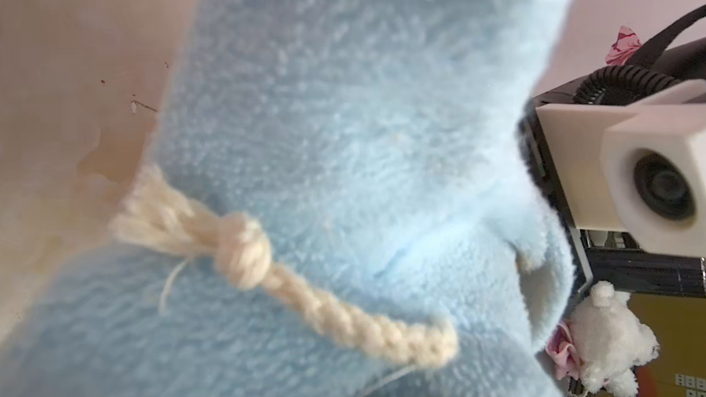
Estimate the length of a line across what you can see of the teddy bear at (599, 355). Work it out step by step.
Actual span ≈ 13.6 cm
Opposite edges: (583, 385), (627, 304)
Span in pixels = √((627 − 583)² + (385 − 304)²) = 92 px
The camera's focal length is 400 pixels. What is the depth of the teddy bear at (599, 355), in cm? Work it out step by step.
Depth = focal length × actual span / span in pixels = 400 × 13.6 / 92 = 59.1 cm
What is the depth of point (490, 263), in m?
0.073
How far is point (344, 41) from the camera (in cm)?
5.0
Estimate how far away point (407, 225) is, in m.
0.061
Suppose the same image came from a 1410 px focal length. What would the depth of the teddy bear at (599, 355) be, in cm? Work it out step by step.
Depth = focal length × actual span / span in pixels = 1410 × 13.6 / 92 = 208.4 cm
